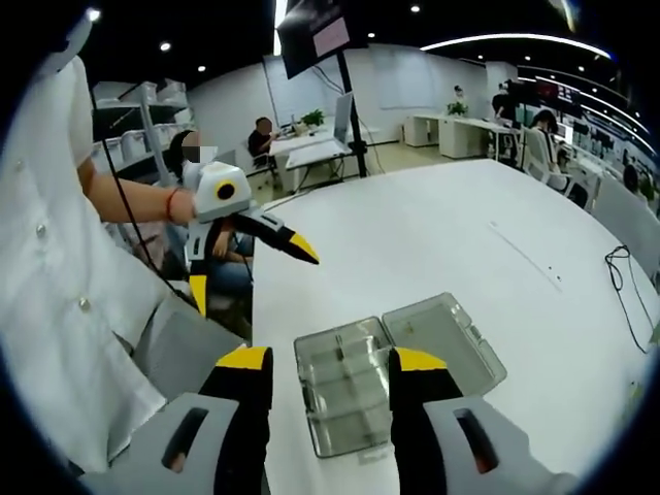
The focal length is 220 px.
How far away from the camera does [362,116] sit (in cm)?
421.3

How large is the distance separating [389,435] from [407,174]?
0.828 m

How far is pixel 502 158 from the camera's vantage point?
2.678 meters

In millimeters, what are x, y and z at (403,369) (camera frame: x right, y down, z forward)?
(33, 52, 83)

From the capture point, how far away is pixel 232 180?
0.229 m

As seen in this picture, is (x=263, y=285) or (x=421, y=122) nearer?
(x=263, y=285)

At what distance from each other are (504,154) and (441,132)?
4.218 feet

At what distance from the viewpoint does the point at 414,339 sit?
25.0 centimetres

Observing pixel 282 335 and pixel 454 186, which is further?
pixel 454 186

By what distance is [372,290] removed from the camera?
0.368 meters

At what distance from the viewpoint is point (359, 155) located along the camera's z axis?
0.942 metres

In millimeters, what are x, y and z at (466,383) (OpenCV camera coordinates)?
(161, 155, 186)

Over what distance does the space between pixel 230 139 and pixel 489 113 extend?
672.2 centimetres

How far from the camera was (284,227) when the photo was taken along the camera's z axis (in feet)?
0.949

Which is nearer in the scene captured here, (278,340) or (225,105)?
(278,340)

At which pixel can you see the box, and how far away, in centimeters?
[339, 396], 23.2 centimeters

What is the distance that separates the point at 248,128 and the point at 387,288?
5.121 m

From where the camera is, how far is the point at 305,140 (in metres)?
2.219
